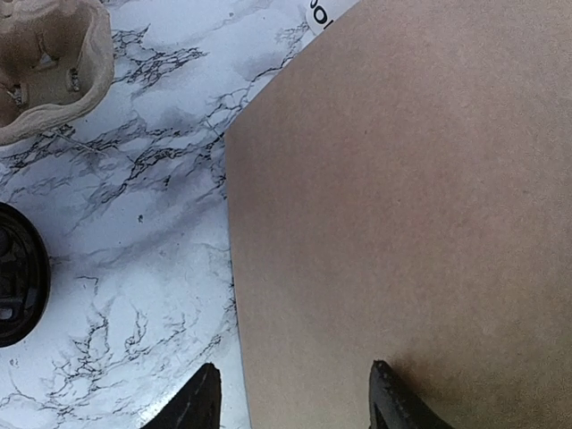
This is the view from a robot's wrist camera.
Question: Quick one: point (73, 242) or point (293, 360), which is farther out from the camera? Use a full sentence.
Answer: Of the pair point (293, 360) and point (73, 242), the one farther out is point (73, 242).

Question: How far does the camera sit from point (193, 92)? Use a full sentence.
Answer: Point (193, 92) sits 8.3 inches from the camera.

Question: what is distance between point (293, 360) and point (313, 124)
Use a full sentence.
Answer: A straight line from point (293, 360) to point (313, 124) would be 4.4 inches long.

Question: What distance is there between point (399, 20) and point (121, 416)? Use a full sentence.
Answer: The distance of point (399, 20) from point (121, 416) is about 10.6 inches.

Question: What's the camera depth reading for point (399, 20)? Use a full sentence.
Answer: Point (399, 20) lies at roughly 3.1 inches from the camera.

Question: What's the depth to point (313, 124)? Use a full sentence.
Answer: The depth of point (313, 124) is 4.9 inches.

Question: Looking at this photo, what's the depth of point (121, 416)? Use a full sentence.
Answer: Looking through the camera, point (121, 416) is about 6.3 inches away.

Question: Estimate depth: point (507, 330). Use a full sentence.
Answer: Judging by eye, point (507, 330) is 2.1 inches from the camera.

